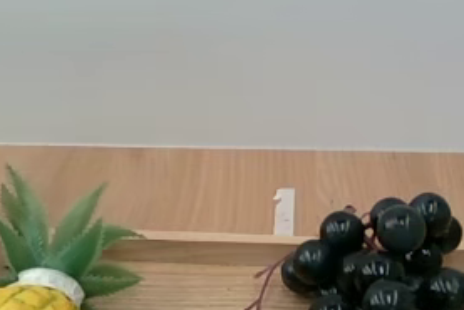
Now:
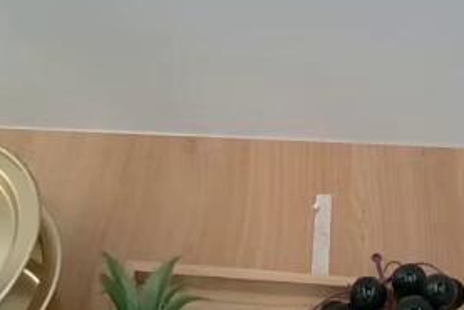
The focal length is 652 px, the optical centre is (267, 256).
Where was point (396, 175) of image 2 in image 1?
[366, 173]
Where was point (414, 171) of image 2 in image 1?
[386, 170]
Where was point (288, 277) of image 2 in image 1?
[245, 238]
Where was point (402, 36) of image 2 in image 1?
[364, 8]
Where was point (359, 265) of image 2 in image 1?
hidden
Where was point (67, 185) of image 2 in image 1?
out of view
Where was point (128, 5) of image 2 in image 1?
out of view
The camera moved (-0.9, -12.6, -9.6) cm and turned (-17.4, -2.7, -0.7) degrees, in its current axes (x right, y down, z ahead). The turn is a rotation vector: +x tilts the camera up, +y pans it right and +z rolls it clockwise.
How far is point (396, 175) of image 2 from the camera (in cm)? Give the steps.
Match in image 1: (366, 173)
Lens distortion: small
With the camera's turn undone = (366, 173) rotated by (17.4, 2.7, 0.7) degrees = (411, -43)
Parallax in y = -43 - 175 = -218 px
Pixels from centre = -43 - 256 = -299 px
Depth = (focal length * move down - pixels from centre * move ahead) / parallax = (652 * (-12.6) - (-299) * (-9.6)) / (-218) = (-8215.2 - 2870.4) / (-218) = -11085.6 / (-218) = 50.9 cm
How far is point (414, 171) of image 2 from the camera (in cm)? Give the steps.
Match in image 1: (386, 170)
Lens distortion: small
With the camera's turn undone = (386, 170) rotated by (17.4, 2.7, 0.7) degrees = (433, -47)
Parallax in y = -47 - 171 = -218 px
Pixels from centre = -47 - 256 = -303 px
Depth = (focal length * move down - pixels from centre * move ahead) / parallax = (652 * (-12.6) - (-303) * (-9.6)) / (-218) = (-8215.2 - 2908.8) / (-218) = -11124 / (-218) = 51.0 cm
